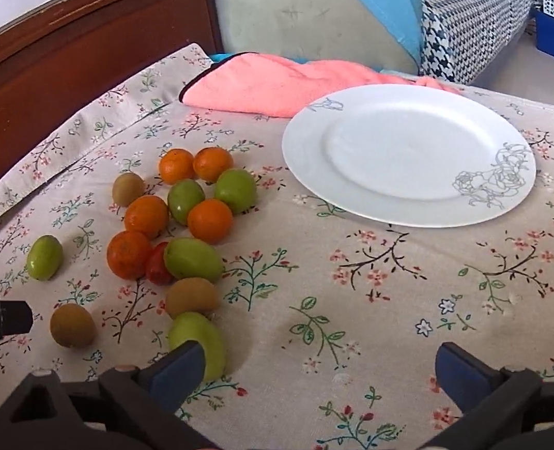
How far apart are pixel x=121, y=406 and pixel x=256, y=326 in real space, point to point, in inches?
5.5
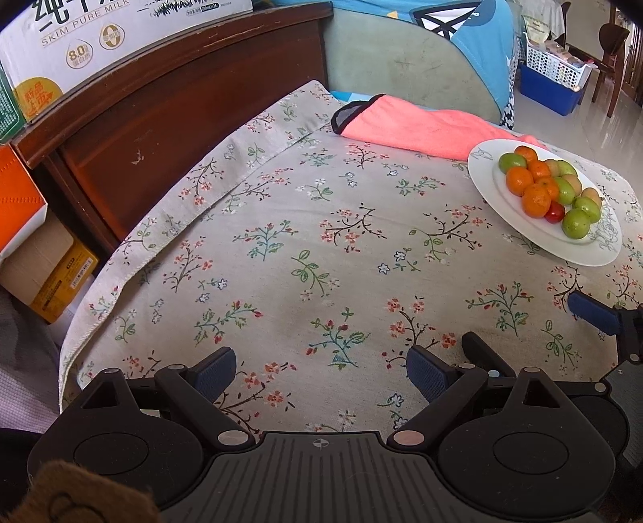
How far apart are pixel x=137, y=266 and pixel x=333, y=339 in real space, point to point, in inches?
7.3
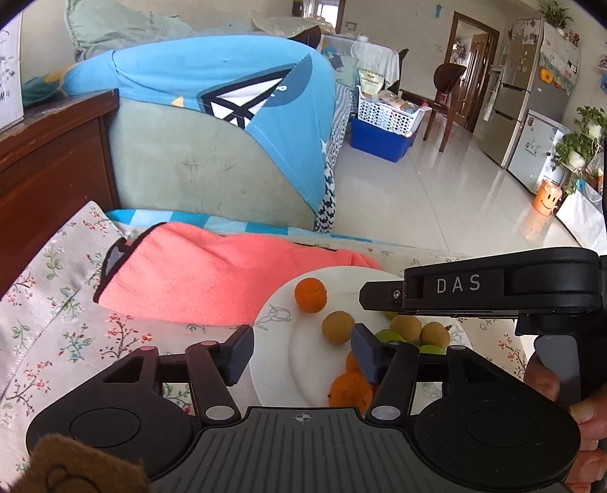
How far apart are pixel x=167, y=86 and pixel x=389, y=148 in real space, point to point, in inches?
61.1
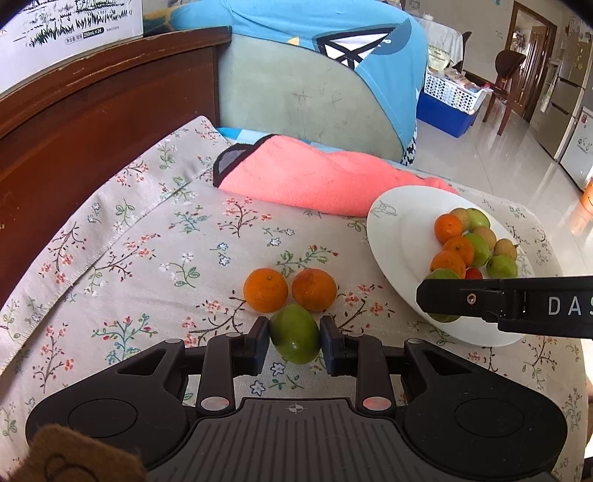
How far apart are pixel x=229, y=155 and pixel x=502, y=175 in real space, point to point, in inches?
59.9
